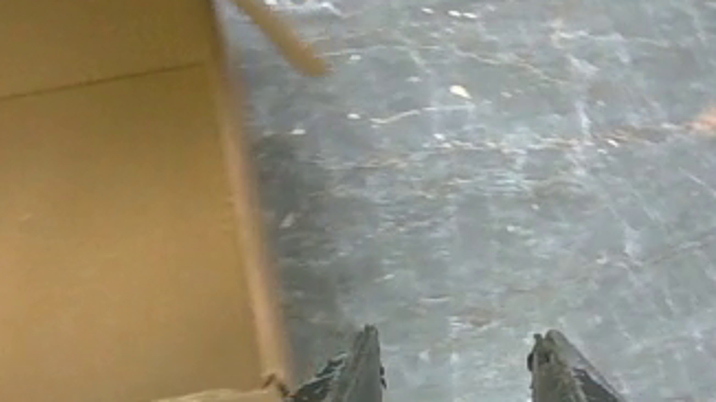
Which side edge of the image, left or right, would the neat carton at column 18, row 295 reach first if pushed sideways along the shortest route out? left
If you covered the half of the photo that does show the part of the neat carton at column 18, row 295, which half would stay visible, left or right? right
